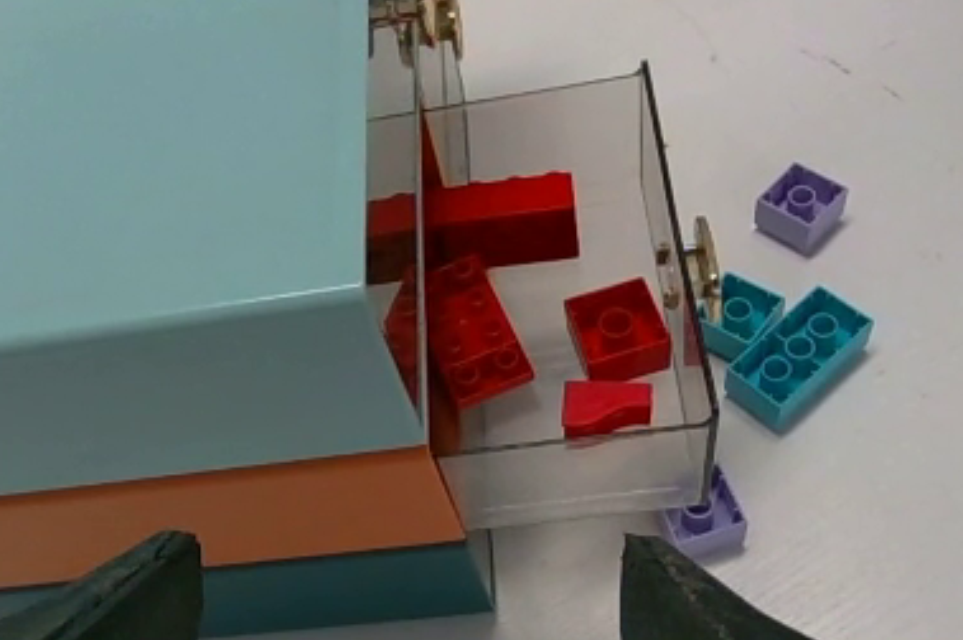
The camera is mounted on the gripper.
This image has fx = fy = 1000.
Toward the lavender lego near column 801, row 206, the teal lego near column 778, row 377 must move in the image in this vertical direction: up.
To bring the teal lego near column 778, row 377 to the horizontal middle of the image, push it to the left.
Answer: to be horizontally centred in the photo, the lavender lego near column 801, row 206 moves left.
